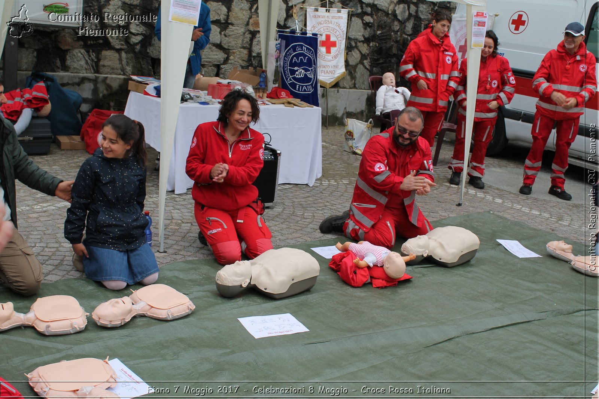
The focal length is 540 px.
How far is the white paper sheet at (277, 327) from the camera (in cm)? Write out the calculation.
Opposite edges: (237, 318), (308, 331)
True span ≈ 38.8 cm
Span in the image = √((308 − 237)² + (331 − 318)²) = 72 px
Distance = focal length × true span / span in the image = 540 × 38.8 / 72 = 291.0 cm
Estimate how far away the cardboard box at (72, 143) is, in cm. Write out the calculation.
Opposite edges: (55, 142), (84, 142)
True span ≈ 34.7 cm
Span in the image = 84 − 55 = 29 px
Distance = focal length × true span / span in the image = 540 × 34.7 / 29 = 646.1 cm
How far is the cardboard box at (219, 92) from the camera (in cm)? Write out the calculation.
Opposite edges: (207, 89), (232, 89)
True span ≈ 26.5 cm
Span in the image = 232 − 207 = 25 px
Distance = focal length × true span / span in the image = 540 × 26.5 / 25 = 572.4 cm
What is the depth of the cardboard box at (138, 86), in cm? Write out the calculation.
Opposite edges: (128, 83), (145, 88)
True span ≈ 19.8 cm
Span in the image = √((145 − 128)² + (88 − 83)²) = 18 px
Distance = focal length × true span / span in the image = 540 × 19.8 / 18 = 594.0 cm
